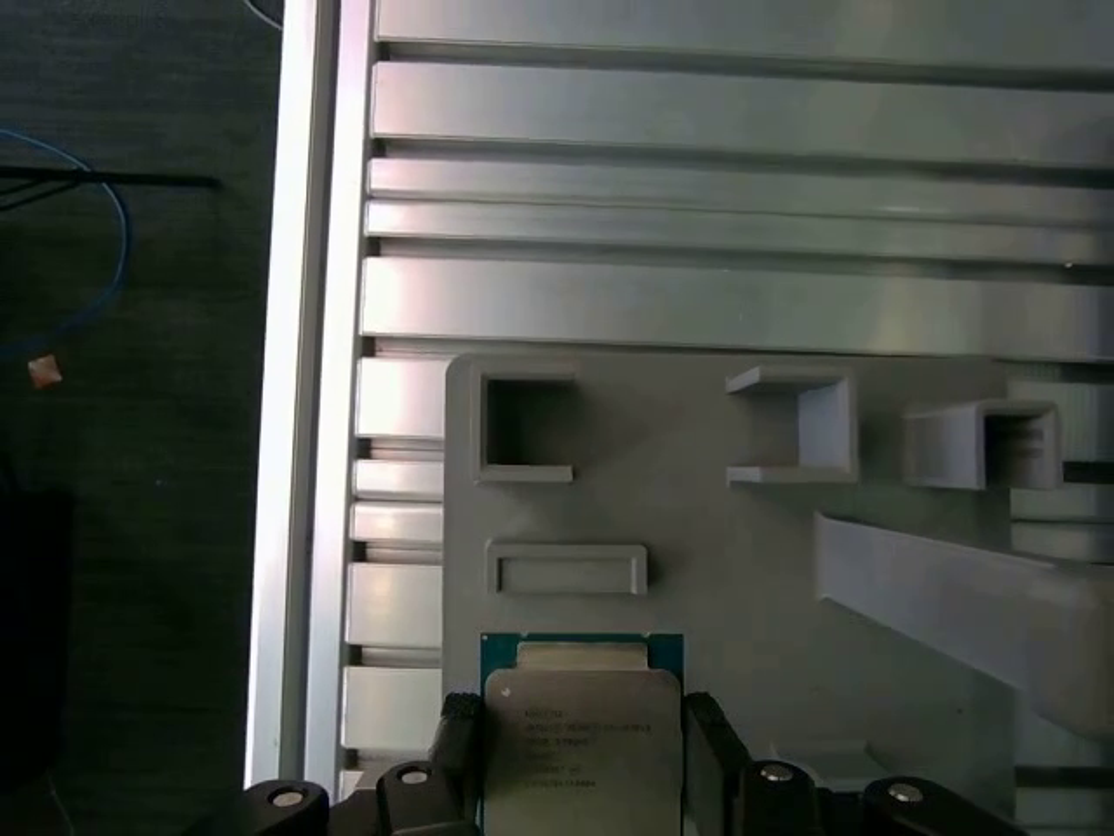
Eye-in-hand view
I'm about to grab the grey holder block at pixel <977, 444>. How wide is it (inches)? 1.1
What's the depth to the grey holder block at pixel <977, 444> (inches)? 8.8
